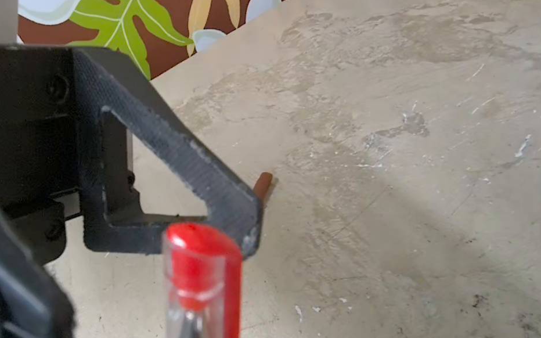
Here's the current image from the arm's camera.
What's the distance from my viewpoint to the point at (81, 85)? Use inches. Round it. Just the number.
5
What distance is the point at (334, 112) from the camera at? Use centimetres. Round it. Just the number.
45
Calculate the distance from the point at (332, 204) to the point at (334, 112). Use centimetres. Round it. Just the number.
12
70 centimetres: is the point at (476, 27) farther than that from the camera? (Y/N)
N
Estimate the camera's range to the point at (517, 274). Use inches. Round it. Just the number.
11
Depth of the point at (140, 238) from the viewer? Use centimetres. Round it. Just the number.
12
